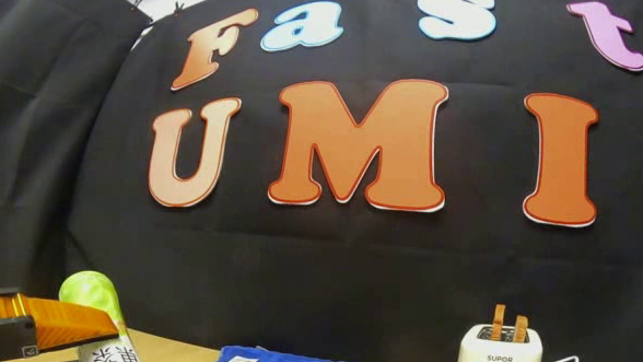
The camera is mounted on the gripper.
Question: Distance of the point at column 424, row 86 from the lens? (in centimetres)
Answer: Maybe 66.9 centimetres.

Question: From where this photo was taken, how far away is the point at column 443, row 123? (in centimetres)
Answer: It's about 63.0 centimetres away.

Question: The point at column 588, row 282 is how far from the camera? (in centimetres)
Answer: About 44.9 centimetres from the camera.

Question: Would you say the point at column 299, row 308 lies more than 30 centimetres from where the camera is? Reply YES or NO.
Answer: YES

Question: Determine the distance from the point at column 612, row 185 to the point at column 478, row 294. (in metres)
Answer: The distance is about 0.352 metres.

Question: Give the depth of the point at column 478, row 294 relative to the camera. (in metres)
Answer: That's 0.535 metres.

